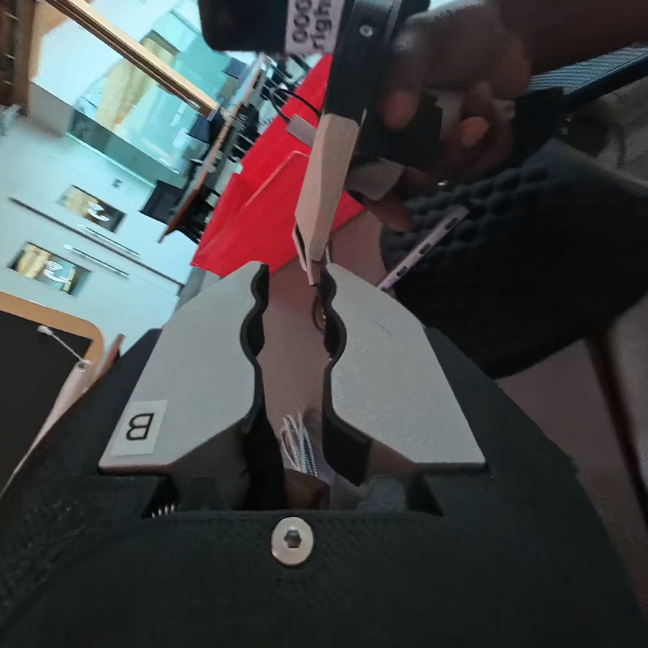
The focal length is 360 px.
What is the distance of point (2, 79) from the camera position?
4.003 metres

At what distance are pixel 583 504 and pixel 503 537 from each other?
0.020m

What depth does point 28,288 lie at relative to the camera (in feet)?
13.237

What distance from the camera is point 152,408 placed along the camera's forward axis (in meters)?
0.076

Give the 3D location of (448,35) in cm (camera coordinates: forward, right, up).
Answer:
(15.9, 5.6, 13.3)

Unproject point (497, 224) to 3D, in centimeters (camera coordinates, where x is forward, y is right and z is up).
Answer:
(21.3, 9.9, 6.0)

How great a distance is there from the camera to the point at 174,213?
105.58 inches

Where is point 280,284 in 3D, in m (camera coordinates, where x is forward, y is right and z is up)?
(0.482, -0.061, 0.057)

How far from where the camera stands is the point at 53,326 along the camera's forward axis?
1.761 ft

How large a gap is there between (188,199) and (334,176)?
254.8 cm

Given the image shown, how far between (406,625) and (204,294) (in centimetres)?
9.4

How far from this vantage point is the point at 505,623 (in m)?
0.047

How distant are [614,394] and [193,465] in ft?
0.570

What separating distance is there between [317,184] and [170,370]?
9.0 cm

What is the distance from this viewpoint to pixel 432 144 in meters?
0.153

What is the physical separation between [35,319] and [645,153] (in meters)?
1.380

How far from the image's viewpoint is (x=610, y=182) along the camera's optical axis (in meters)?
0.178

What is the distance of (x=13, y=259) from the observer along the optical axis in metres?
3.984
